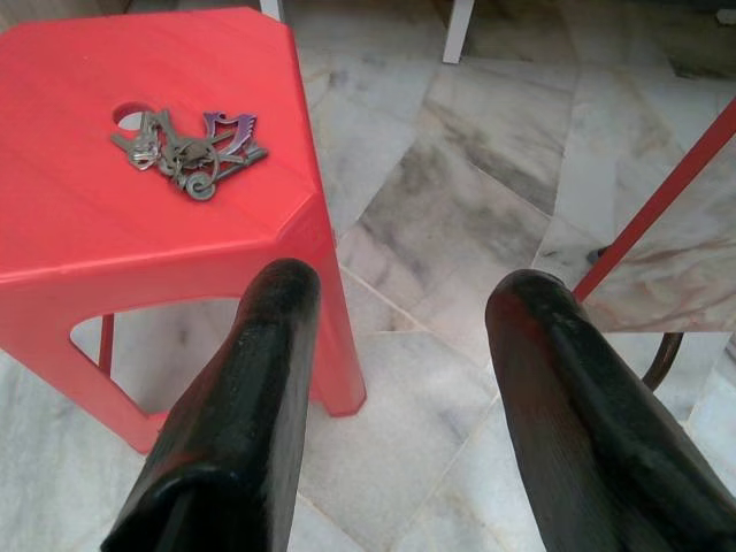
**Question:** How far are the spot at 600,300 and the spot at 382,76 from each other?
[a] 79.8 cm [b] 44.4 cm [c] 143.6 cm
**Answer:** [a] 79.8 cm

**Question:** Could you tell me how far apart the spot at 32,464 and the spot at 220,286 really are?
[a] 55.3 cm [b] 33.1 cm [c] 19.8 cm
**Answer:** [a] 55.3 cm

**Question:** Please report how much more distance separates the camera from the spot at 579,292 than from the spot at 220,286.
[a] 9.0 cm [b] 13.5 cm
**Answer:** [b] 13.5 cm

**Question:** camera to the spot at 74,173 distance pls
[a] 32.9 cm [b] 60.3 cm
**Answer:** [a] 32.9 cm

